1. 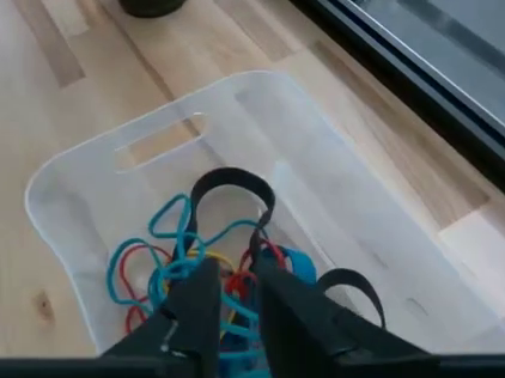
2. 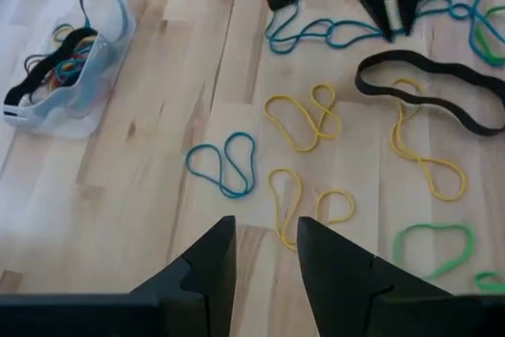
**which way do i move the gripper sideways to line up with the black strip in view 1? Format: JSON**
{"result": "right"}

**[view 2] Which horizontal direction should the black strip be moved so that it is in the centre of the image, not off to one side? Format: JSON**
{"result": "left"}

